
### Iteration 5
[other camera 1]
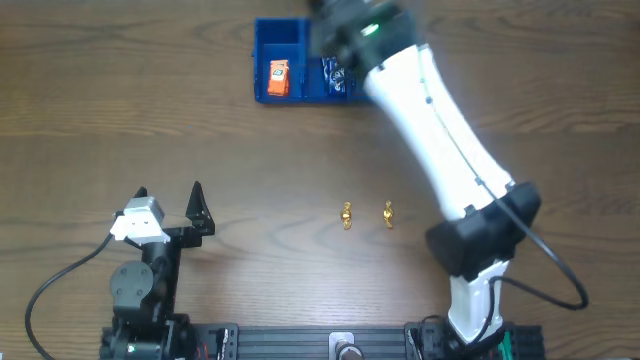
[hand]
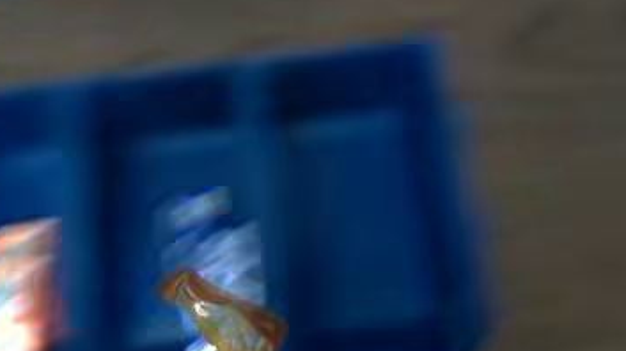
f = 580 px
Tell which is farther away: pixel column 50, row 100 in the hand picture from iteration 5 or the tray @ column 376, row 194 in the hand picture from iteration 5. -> tray @ column 376, row 194 in the hand picture from iteration 5
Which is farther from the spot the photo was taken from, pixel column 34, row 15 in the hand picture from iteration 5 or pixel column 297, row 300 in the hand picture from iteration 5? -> pixel column 34, row 15 in the hand picture from iteration 5

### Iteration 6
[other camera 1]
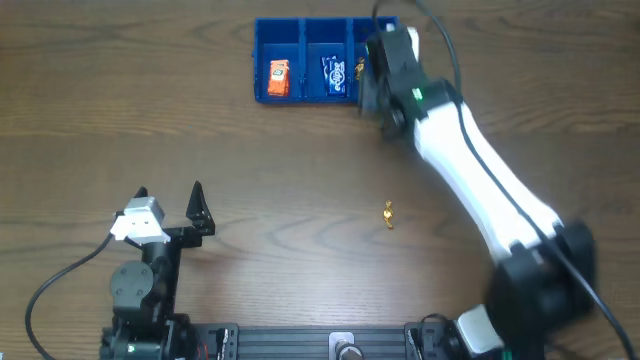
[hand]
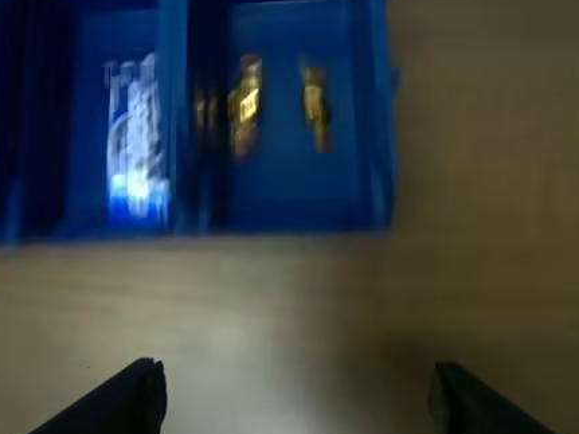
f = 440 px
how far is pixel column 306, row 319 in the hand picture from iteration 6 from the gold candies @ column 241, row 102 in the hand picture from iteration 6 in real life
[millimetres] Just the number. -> 139

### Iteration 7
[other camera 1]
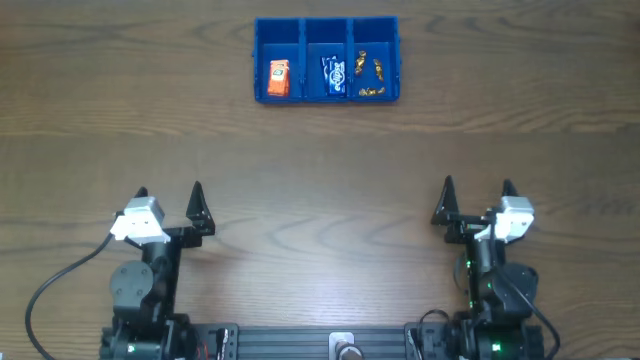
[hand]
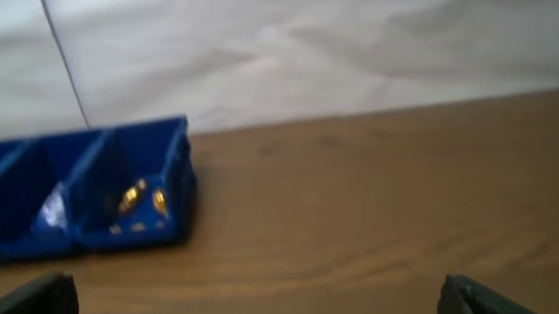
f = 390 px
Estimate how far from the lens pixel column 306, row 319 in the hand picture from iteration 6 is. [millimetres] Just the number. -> 253
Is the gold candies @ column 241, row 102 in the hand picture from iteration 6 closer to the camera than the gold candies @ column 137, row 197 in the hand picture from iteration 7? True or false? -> true
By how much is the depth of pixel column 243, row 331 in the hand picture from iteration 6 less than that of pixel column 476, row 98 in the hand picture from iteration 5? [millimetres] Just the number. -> 150
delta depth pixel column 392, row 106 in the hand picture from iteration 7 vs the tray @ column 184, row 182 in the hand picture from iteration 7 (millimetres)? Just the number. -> 189
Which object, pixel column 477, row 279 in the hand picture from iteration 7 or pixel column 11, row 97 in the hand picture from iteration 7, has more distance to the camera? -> pixel column 11, row 97 in the hand picture from iteration 7
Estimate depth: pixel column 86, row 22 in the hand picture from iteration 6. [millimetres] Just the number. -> 297
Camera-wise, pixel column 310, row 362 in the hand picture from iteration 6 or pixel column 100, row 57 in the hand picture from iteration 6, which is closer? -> pixel column 310, row 362 in the hand picture from iteration 6
